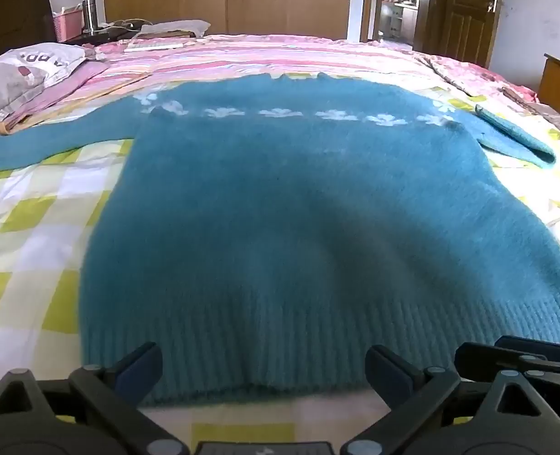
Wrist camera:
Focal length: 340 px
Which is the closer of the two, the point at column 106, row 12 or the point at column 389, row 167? The point at column 389, row 167.
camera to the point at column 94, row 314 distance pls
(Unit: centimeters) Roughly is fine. 18 centimeters.
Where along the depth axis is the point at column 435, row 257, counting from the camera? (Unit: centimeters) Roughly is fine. 24 centimeters.
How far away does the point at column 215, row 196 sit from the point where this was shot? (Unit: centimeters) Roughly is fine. 28 centimeters.
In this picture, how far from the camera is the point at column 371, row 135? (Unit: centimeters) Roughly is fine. 39 centimeters.
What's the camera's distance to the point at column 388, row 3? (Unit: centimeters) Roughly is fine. 474 centimeters.
